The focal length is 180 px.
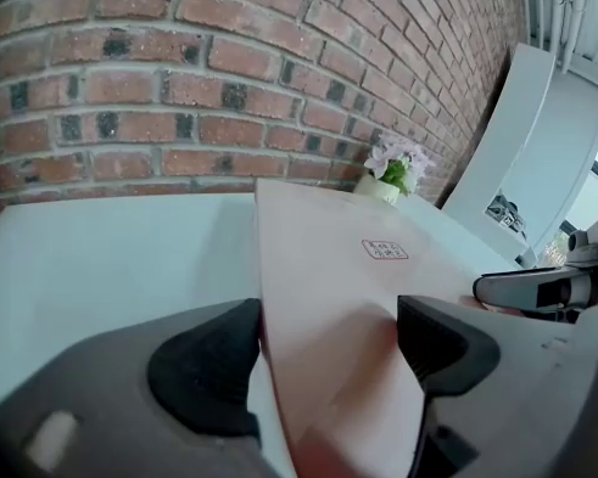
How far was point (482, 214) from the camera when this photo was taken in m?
0.789

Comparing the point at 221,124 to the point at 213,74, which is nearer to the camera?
the point at 213,74

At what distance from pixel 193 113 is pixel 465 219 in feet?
4.609

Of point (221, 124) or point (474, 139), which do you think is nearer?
point (221, 124)

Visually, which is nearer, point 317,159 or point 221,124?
point 221,124

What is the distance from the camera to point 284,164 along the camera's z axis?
36.5cm

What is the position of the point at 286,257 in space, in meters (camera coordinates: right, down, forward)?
(-0.008, 0.012, 0.121)

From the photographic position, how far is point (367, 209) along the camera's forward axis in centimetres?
21.3

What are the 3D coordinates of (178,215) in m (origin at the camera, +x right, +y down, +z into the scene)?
(-0.187, -0.031, 0.263)

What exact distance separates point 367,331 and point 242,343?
6.6 centimetres

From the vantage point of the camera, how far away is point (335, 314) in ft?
0.332

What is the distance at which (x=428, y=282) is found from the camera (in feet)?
0.402

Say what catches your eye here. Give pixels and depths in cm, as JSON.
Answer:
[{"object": "folder", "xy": [350, 270], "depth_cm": 12.2}]

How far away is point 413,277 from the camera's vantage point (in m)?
0.124

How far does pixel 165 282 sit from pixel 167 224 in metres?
0.098

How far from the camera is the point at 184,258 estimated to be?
0.712ft

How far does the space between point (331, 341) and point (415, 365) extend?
44 millimetres

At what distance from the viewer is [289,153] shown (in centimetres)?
35.2
